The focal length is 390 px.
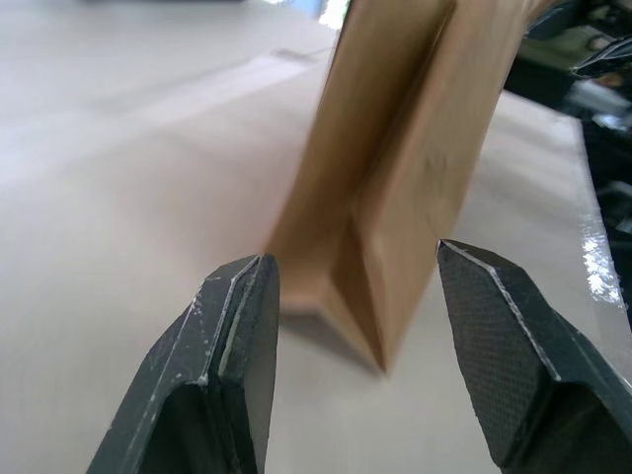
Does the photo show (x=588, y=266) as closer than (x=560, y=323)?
No

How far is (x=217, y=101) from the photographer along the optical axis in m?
0.328

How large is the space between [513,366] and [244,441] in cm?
4.5

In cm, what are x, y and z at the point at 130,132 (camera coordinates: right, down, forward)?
(-12.4, -7.1, 25.7)

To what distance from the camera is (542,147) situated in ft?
1.538

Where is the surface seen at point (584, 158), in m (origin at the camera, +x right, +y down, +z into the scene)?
(0.332, -0.101, 0.483)

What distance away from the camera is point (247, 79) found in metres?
0.385

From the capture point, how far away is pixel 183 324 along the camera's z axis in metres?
0.066

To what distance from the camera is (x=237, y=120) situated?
0.308 metres

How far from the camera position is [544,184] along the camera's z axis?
380 millimetres

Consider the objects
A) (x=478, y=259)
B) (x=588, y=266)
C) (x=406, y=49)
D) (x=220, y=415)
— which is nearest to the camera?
(x=220, y=415)

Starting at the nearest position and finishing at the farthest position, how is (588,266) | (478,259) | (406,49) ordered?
(478,259) < (406,49) < (588,266)

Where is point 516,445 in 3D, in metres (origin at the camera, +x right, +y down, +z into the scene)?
(0.033, 0.034, 0.064)

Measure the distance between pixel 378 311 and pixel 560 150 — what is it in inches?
17.74

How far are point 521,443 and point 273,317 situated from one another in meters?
0.049

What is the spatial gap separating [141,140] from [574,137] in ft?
1.863

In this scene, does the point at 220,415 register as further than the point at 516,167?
No

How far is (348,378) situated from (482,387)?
87 millimetres

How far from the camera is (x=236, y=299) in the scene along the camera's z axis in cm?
7.0

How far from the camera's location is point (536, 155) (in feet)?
1.444

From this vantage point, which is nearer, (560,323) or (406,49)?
(560,323)

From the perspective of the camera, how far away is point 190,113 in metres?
0.298
